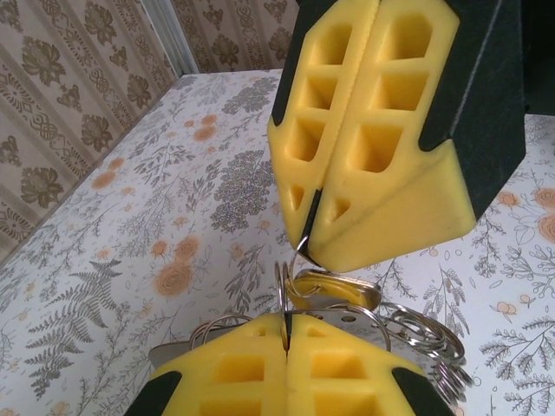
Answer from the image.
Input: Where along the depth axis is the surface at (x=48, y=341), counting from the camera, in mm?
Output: 364 mm
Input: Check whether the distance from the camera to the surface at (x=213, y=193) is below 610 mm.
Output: yep
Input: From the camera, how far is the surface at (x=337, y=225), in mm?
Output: 75 mm
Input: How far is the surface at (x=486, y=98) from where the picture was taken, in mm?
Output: 65 mm
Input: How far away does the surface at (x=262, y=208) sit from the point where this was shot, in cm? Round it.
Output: 43 cm
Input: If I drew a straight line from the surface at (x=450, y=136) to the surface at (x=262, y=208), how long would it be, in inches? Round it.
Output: 15 in
